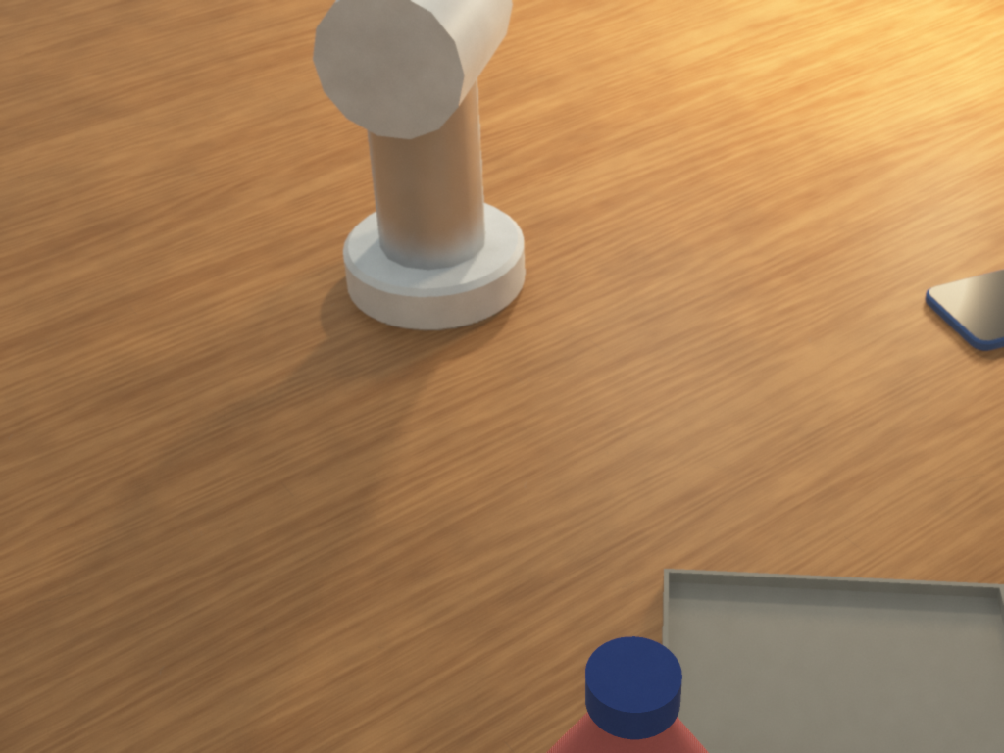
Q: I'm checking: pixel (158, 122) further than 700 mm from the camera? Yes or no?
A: yes
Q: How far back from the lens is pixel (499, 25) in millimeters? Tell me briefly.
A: The distance between the lens and pixel (499, 25) is 882 mm.
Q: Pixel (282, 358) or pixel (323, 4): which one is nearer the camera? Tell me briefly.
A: Depth-wise, of pixel (282, 358) and pixel (323, 4), the nearer is pixel (282, 358).
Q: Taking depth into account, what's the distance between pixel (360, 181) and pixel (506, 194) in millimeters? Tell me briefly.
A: Going straight from pixel (360, 181) to pixel (506, 194) covers 120 mm.
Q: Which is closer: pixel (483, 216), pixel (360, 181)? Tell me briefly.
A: In the depth comparison of pixel (483, 216) and pixel (360, 181), the closer one is pixel (483, 216).
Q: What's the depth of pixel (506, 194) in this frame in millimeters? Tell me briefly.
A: The depth of pixel (506, 194) is 1084 mm.
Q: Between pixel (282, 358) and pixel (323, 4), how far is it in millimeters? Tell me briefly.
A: In the real scene, pixel (323, 4) and pixel (282, 358) are separated by 587 mm, point to point.
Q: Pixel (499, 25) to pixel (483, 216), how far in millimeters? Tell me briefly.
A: Pixel (499, 25) and pixel (483, 216) are 136 mm apart.
